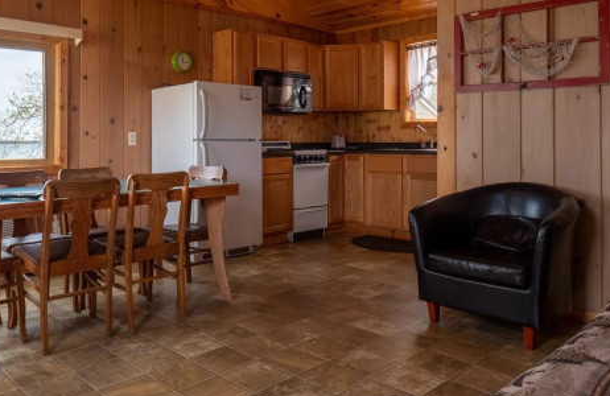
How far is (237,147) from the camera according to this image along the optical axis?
489cm

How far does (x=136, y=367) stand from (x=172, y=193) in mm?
1005

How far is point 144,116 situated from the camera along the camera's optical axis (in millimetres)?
4851

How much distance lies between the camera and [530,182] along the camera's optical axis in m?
3.44

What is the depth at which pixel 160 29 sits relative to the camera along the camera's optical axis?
4891 mm

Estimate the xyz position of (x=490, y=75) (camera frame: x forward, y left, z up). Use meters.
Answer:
(3.59, -1.21, 0.82)

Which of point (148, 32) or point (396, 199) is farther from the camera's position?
point (396, 199)

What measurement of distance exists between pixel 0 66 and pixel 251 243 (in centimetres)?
273

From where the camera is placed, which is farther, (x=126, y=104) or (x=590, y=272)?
(x=126, y=104)

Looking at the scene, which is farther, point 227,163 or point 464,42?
point 227,163

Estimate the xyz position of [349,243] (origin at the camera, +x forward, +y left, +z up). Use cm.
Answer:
(569, -44, -46)

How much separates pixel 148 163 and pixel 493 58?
313cm

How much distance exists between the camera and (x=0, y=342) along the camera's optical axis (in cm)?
272

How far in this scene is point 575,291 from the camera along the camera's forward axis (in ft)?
11.3

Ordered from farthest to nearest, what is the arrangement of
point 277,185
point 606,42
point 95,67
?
point 277,185 → point 95,67 → point 606,42

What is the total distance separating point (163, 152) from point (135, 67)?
33.5 inches

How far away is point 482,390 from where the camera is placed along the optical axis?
246 cm

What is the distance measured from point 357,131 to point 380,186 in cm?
114

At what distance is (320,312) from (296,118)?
343cm

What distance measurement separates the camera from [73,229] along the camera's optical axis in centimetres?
266

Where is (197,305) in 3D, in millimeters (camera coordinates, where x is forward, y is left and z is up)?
(3454, 715, -696)

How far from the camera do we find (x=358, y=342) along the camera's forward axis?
2945 millimetres

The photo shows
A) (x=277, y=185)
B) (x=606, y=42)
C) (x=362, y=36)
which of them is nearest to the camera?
(x=606, y=42)
